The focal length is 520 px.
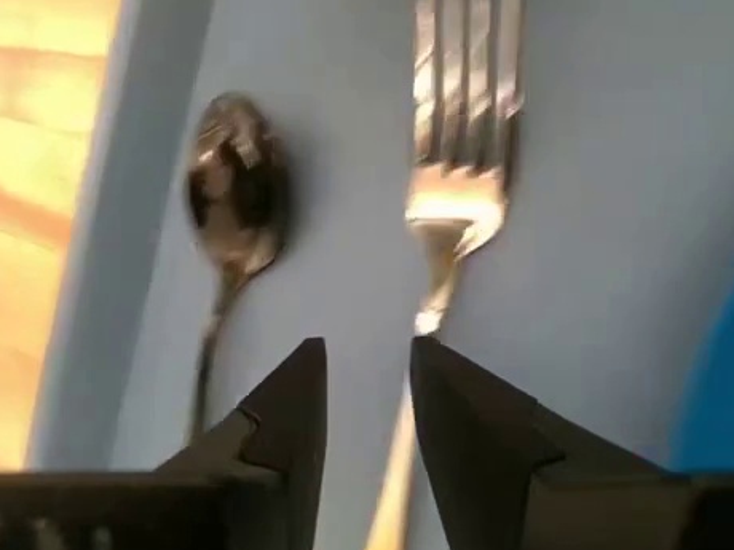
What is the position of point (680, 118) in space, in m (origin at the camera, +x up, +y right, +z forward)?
(0.036, 0.072, 0.124)

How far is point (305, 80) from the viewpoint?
158 mm

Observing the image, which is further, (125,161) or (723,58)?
(125,161)

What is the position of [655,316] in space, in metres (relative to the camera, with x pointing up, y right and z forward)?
(-0.010, 0.066, 0.125)

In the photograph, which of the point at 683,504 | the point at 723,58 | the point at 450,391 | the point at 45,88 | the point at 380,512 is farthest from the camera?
the point at 45,88

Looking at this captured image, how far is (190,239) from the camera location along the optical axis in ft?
0.561

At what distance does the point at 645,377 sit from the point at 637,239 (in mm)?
32

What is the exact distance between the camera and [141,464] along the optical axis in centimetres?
17.6

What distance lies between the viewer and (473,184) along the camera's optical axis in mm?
139

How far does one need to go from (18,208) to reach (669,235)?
0.761ft

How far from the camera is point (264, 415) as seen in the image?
0.068 metres

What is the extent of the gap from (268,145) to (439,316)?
0.219 ft

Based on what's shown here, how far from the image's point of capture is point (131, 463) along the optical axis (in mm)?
178

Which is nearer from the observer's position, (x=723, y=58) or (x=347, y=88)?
(x=723, y=58)

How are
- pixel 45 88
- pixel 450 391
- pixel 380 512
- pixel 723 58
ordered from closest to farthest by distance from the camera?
pixel 450 391, pixel 723 58, pixel 380 512, pixel 45 88

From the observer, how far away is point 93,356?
170 mm

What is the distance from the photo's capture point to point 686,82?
0.124 meters

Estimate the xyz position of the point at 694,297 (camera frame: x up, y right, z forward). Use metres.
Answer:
(-0.005, 0.074, 0.122)

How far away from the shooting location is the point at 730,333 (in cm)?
10.3

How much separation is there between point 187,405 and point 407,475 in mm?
77

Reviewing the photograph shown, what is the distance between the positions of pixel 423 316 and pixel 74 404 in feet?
0.402

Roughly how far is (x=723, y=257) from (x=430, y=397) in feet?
0.256
